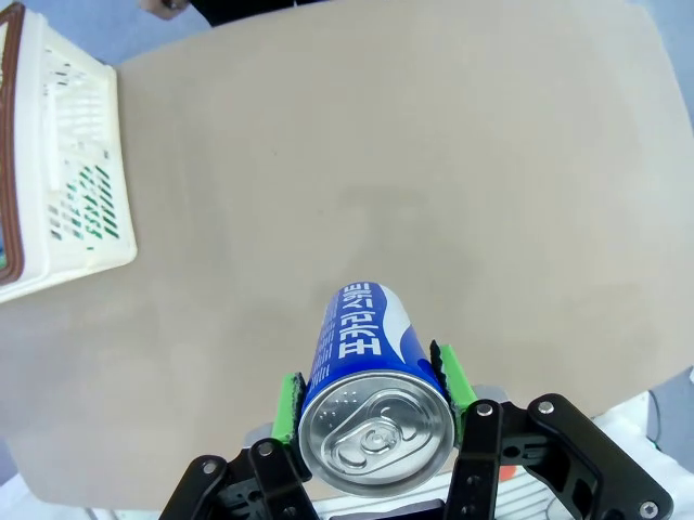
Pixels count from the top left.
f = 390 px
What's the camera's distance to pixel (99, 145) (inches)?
Somewhere near 13.4 inches.
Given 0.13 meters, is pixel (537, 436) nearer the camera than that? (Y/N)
Y
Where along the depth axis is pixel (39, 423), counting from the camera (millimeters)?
Depth: 425 millimeters.
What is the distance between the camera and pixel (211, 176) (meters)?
0.404 meters.
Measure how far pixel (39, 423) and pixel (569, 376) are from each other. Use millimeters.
I get 759 millimeters.
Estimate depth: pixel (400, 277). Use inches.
Its depth is about 16.5 inches.
